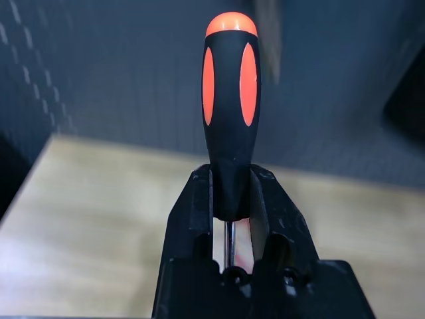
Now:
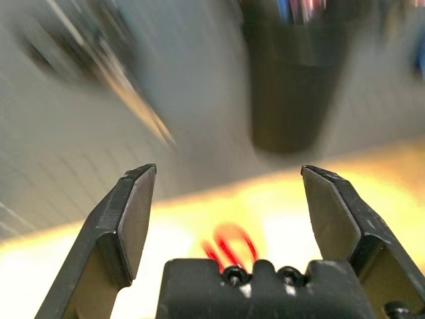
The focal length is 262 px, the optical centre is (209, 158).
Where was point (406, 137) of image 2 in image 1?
out of view
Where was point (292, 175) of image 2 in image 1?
[358, 194]
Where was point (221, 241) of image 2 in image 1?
hidden
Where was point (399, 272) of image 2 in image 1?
on the gripper
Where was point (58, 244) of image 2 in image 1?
[105, 169]
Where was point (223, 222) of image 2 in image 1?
hidden
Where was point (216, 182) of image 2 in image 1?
[278, 169]
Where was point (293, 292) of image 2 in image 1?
on the gripper
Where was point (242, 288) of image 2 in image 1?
on the gripper
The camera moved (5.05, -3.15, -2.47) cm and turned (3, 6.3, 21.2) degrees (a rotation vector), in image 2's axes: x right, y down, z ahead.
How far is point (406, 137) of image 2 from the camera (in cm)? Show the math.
Match in image 1: out of view, so can't triangulate
Estimated depth ≈ 46.0 cm
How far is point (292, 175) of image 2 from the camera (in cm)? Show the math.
Match in image 1: (358, 194)
Lens distortion: small
Without the rotation = (358, 194) rotated by (-3, -6.3, -21.2) degrees = (328, 157)
Disparity in x = 328 - 292 = 36 px
Pixels from centre = 328 - 209 = 119 px
Depth = (focal length × move right - pixels from centre × move ahead) / disparity = (262 × 5.05 - 119 × (-2.47)) / 36 = (1323.1 - (-293.93)) / 36 = 1617.03 / 36 = 44.9 cm
